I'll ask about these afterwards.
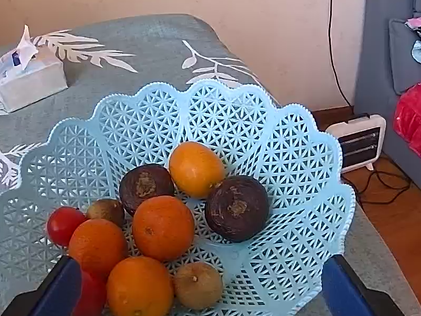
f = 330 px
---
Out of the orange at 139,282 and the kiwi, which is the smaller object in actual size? The kiwi
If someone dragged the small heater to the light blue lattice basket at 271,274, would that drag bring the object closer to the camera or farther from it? Closer
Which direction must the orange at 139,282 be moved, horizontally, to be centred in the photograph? Right
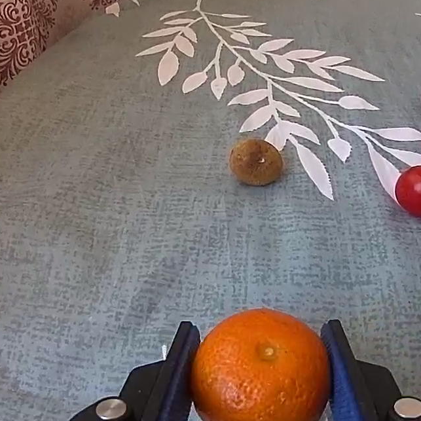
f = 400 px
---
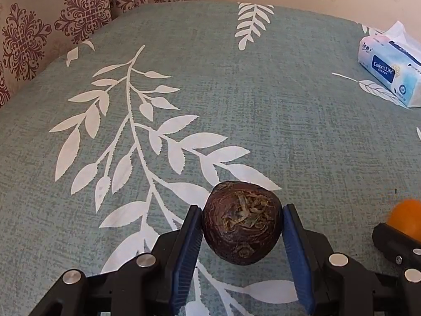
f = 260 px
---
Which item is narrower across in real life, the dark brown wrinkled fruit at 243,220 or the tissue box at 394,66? The dark brown wrinkled fruit
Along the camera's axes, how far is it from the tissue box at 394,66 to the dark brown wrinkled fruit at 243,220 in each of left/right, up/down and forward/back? Left 19.9cm, then down 13.7cm, then back 17.7cm
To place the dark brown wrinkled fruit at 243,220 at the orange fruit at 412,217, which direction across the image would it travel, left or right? Right
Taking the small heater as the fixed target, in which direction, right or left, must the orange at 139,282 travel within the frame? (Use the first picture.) Right
